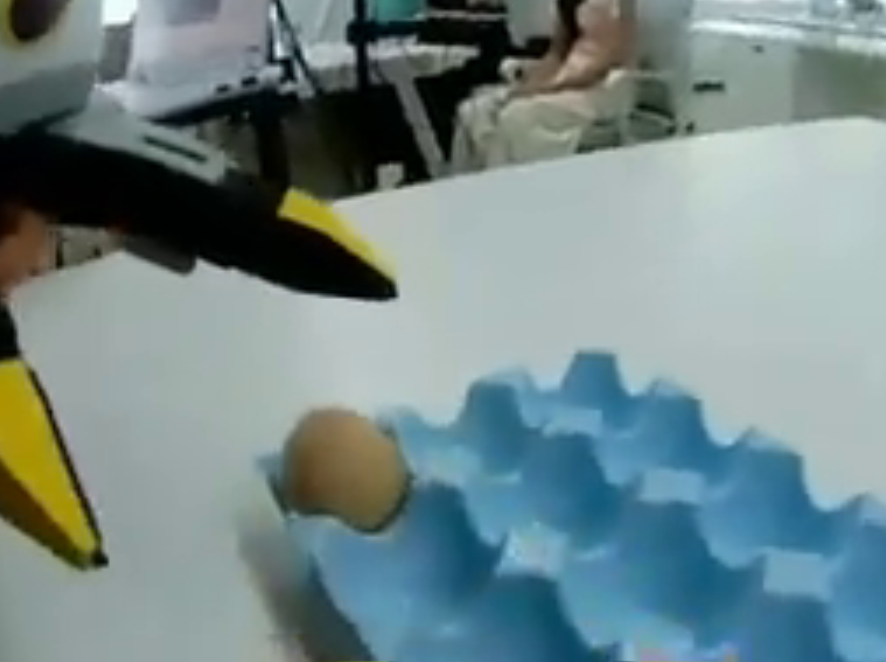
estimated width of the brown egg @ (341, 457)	4.0 cm
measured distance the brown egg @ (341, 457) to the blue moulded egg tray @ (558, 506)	7.0 cm
